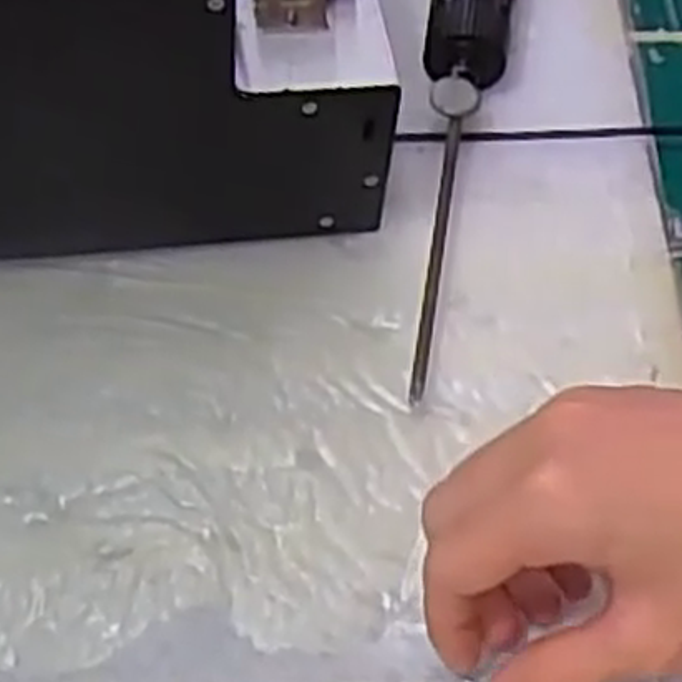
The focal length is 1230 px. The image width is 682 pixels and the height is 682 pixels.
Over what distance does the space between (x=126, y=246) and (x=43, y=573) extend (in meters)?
0.127

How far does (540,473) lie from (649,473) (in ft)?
0.089

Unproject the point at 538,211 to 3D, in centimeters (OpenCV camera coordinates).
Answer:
(7.4, -4.9, 47.2)

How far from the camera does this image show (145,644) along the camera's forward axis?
1.220 ft

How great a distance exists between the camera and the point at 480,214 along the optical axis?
46.7cm

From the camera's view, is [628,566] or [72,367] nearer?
[628,566]

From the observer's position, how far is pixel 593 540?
31.3cm

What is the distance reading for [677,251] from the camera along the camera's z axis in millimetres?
472

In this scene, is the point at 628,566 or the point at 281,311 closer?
the point at 628,566

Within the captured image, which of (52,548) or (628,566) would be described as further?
(52,548)

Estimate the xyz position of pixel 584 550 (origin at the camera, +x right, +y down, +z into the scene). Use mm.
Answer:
(60, 52, 315)

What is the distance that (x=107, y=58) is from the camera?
37.4 cm

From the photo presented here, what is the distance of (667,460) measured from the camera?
12.56 inches

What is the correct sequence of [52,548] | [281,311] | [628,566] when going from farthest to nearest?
[281,311] > [52,548] > [628,566]

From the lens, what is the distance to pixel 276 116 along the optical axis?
408 mm

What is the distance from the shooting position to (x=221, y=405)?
420mm

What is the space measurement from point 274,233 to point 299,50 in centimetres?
7.5

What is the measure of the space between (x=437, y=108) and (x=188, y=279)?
11.9cm

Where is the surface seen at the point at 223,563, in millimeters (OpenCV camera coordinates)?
(-37, 70, 387)

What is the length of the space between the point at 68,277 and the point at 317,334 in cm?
9.5

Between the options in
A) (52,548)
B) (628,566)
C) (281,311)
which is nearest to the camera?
(628,566)

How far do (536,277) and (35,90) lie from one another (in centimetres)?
19.0

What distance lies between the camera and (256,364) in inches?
16.94
